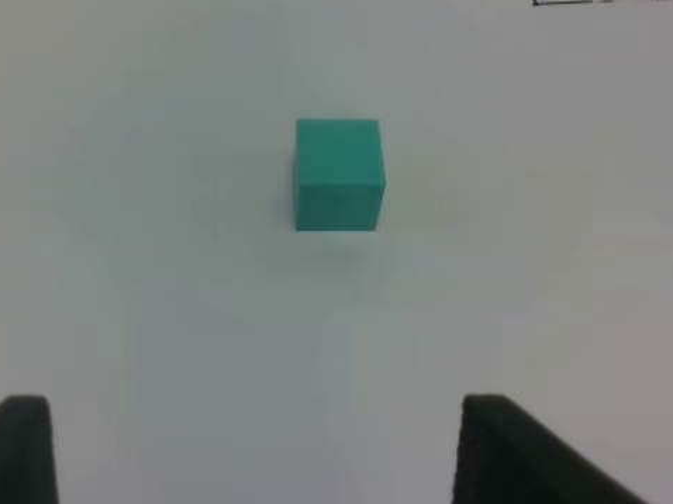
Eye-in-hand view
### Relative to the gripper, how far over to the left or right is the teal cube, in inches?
1.7 inches right.

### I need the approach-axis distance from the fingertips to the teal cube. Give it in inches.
Around 10.6 inches.

